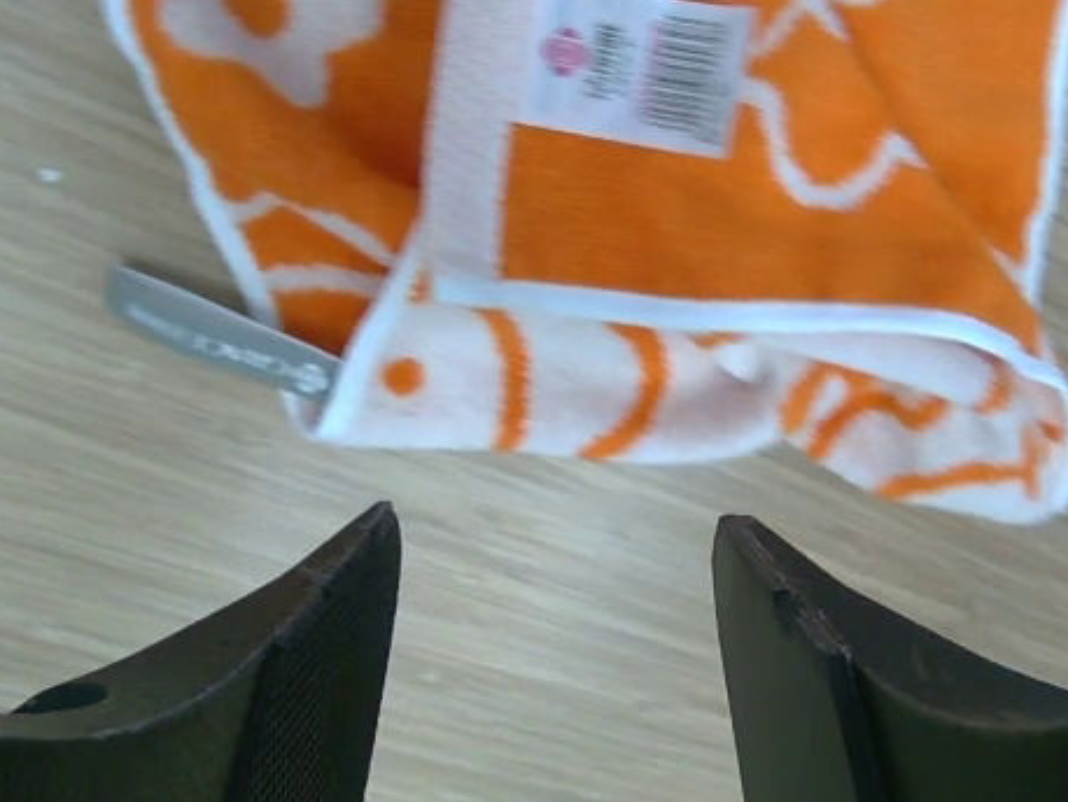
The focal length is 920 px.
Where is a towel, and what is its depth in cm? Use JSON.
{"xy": [633, 162], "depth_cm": 19.6}
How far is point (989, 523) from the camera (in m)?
0.297
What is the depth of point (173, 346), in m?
0.219
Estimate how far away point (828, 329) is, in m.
0.212
